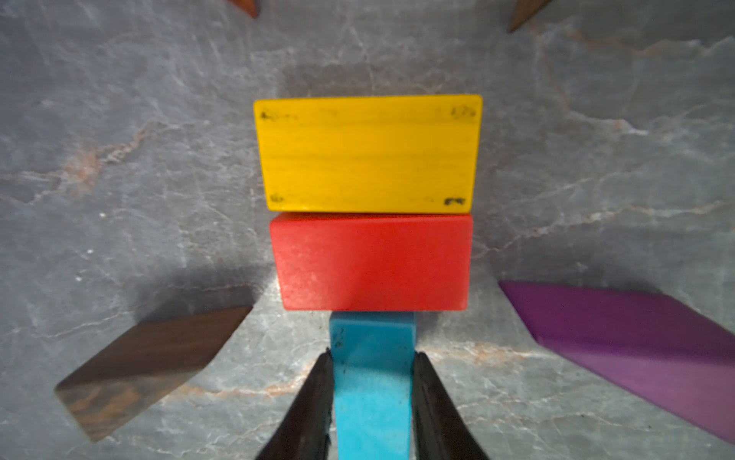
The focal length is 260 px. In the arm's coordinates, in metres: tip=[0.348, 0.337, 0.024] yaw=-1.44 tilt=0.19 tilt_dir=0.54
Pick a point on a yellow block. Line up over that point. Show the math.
Yellow block: pixel (353, 154)
Spot straight below the gripper: (369, 371)
Error right in the picture: about -0.004 m
Error up in the picture: about 0.073 m
Picture right, in the arm's axes = (cos(yaw), sin(yaw)) = (cos(-1.44), sin(-1.44)) = (0.130, -0.991)
Picture up, in the arm's axes = (-sin(yaw), cos(yaw)) = (0.991, 0.130)
Move = error right * picture right + error up * picture up = -0.004 * (0.130, -0.991) + 0.073 * (0.991, 0.130) = (0.072, 0.013) m
Goal = tip + move = (0.348, 0.337) + (0.072, 0.013) = (0.420, 0.350) m
Distance to move = sqrt(0.072^2 + 0.013^2) = 0.073 m
Lined up before the move (within 0.02 m)? 0.073 >= 0.02, so no
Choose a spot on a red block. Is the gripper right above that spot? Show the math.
Red block: pixel (353, 262)
Spot straight below the gripper: (369, 371)
Error right in the picture: about -0.004 m
Error up in the picture: about 0.043 m
Picture right, in the arm's axes = (cos(yaw), sin(yaw)) = (cos(-1.44), sin(-1.44)) = (0.130, -0.991)
Picture up, in the arm's axes = (-sin(yaw), cos(yaw)) = (0.991, 0.130)
Move = error right * picture right + error up * picture up = -0.004 * (0.130, -0.991) + 0.043 * (0.991, 0.130) = (0.042, 0.010) m
Goal = tip + move = (0.348, 0.337) + (0.042, 0.010) = (0.390, 0.347) m
Distance to move = sqrt(0.042^2 + 0.010^2) = 0.043 m
Lined up (within 0.02 m)? 0.043 >= 0.02, so no
